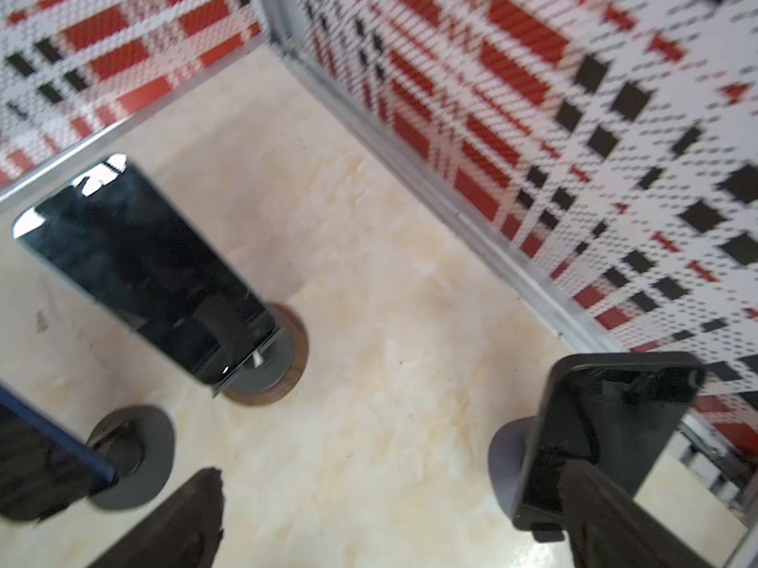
Should you shift left or right to be lined up with the dark phone at pixel 618,400?
right
Would a 4.5 inches advance of the TCP along its approach vector fall short of the dark phone at pixel 618,400?
no
